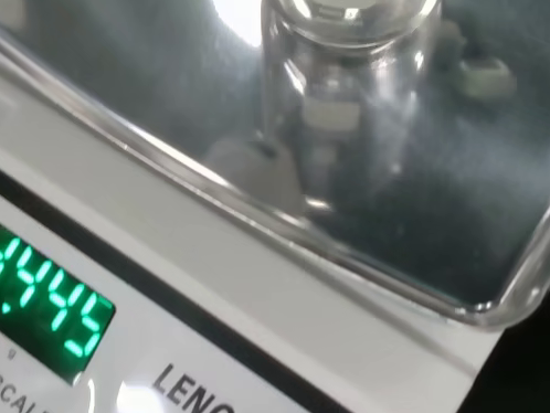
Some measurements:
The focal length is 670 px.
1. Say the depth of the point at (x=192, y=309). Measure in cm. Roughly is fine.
17 cm
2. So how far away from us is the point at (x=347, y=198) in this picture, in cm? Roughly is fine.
16 cm
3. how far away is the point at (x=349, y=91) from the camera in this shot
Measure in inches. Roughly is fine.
7 in
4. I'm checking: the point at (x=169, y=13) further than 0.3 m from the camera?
no
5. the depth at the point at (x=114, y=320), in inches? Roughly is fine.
7 in
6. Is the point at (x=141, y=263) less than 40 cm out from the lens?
yes
